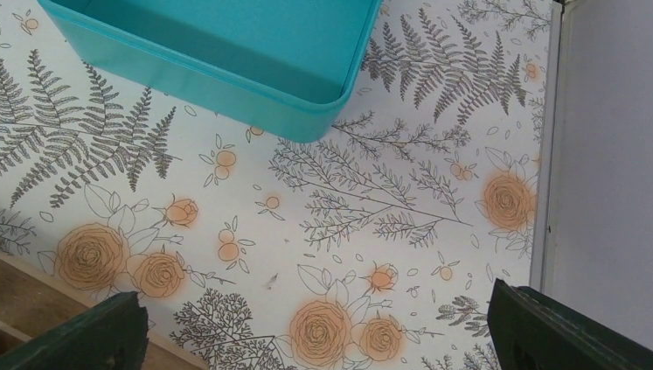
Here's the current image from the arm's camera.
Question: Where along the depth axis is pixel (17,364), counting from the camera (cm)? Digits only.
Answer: 5.9

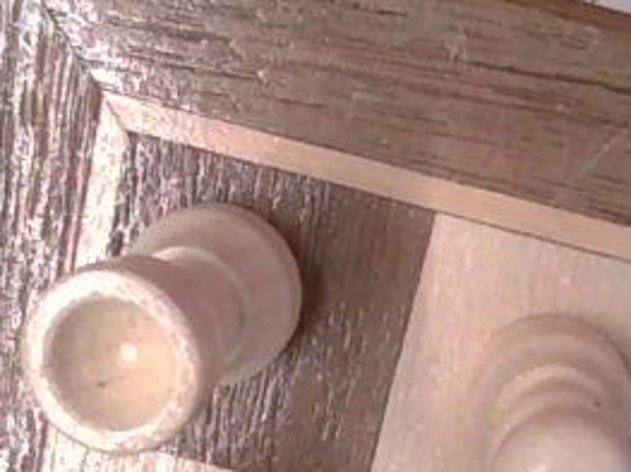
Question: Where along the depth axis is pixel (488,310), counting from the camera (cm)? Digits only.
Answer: 9.8

